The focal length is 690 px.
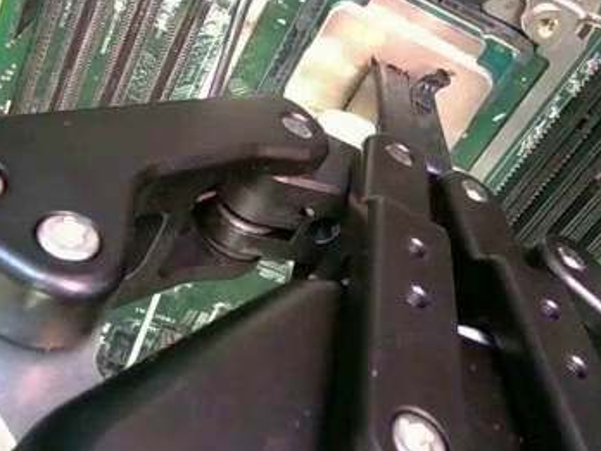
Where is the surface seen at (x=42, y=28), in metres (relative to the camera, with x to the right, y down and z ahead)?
(-0.057, -0.044, 0.150)

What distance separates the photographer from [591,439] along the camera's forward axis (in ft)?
0.240

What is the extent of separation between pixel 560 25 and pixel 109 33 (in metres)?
0.101

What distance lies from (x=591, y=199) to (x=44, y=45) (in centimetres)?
14.3

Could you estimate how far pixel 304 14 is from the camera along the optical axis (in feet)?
0.484

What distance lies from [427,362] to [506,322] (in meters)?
0.023

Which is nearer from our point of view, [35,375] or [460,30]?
[35,375]

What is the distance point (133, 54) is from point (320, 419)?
112 mm

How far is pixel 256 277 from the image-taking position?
203 millimetres

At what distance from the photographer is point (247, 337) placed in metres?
0.074

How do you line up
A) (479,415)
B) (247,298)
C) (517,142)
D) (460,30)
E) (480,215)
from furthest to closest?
(247,298), (517,142), (460,30), (480,215), (479,415)

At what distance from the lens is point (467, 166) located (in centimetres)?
17.5

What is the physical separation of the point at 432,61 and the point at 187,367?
104 mm

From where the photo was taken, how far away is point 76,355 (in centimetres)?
7.3

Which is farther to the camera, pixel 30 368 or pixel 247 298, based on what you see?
pixel 247 298

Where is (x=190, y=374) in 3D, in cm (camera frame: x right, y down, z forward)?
(-1.0, 1.4, 6.7)

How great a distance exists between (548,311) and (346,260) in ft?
0.094

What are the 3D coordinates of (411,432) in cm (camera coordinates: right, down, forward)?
(1.0, 1.9, 6.5)

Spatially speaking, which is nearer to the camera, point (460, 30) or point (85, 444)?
point (85, 444)

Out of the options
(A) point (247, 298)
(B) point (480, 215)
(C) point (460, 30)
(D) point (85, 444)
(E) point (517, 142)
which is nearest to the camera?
(D) point (85, 444)

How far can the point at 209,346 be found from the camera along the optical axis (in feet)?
0.234

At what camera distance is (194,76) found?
0.523 feet

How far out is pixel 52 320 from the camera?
2.69 inches
